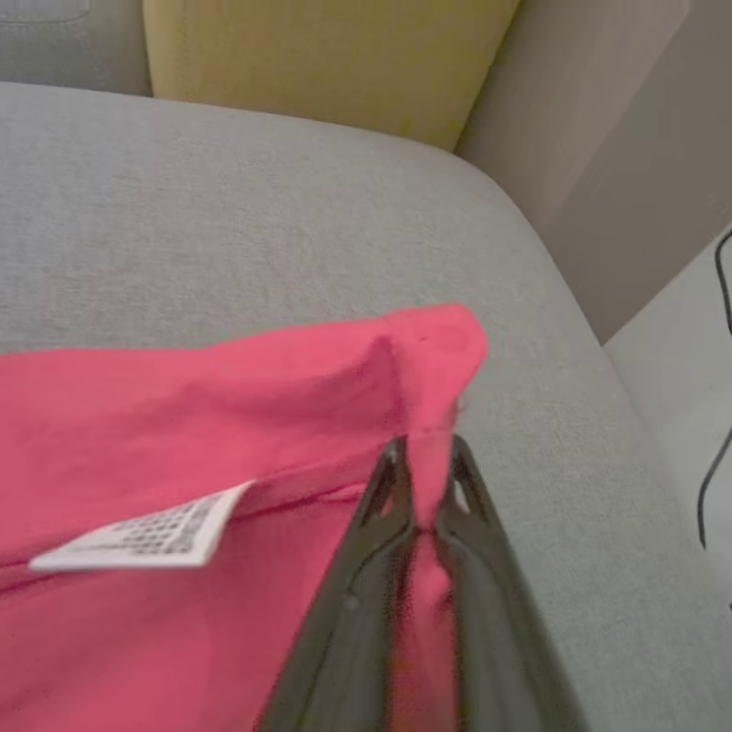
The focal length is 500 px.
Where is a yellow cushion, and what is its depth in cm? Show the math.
Position in the image: (372, 64)
Edge pixels: (151, 74), (485, 74)
Size in pixels = 485 - 151 = 334 px
Real size ≈ 30.4 cm
Distance from the camera = focal length * real size / size in pixels = 500 * 30.4 / 334 = 45.5 cm
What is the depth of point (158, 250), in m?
0.260
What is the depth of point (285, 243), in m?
0.292
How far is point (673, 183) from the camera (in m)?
0.444
